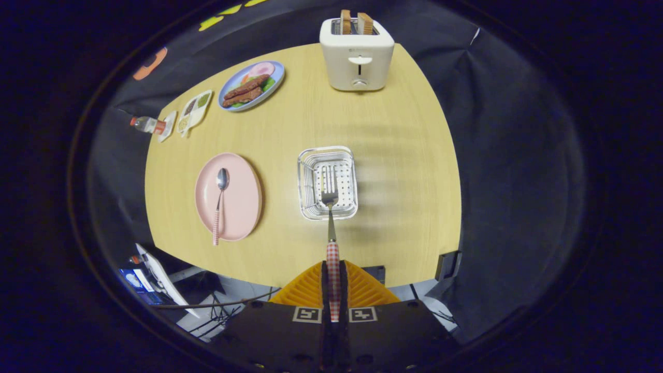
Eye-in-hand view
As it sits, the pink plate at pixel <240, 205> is 2.6 cm tall.
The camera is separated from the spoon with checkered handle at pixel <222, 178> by 31.4 cm.
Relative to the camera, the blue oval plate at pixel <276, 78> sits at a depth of 30.9 cm.
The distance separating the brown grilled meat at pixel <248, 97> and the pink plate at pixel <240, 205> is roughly 29.0 cm.
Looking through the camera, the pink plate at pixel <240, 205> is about 32.0 cm away.
